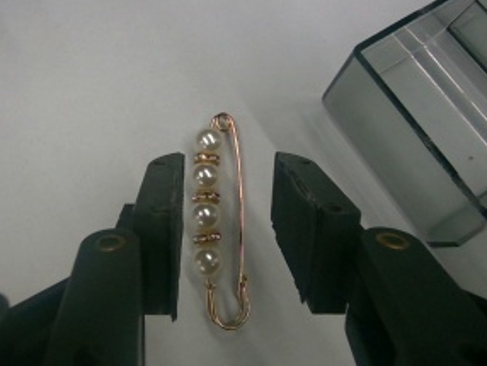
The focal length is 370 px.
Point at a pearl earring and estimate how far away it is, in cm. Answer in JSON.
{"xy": [210, 138], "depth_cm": 14.0}
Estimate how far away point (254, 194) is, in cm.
13.9
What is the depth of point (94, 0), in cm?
16.2
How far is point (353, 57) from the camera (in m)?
0.10
